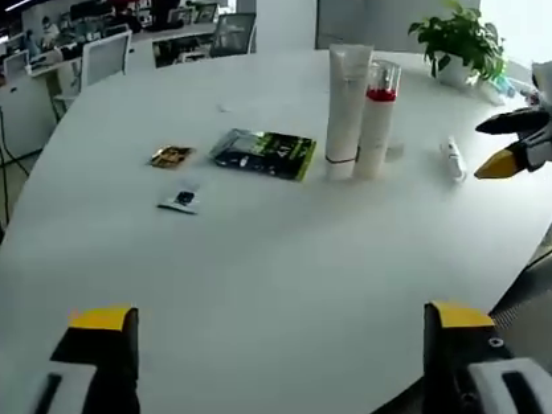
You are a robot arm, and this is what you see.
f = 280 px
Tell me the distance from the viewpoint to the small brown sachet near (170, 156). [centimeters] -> 43.4 centimeters
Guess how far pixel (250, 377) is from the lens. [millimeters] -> 194 millimeters
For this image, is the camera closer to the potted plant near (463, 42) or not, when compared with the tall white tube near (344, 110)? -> No
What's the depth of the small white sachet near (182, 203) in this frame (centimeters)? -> 34.5 centimeters
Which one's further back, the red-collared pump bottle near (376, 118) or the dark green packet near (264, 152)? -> The dark green packet
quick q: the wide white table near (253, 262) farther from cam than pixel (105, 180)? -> No
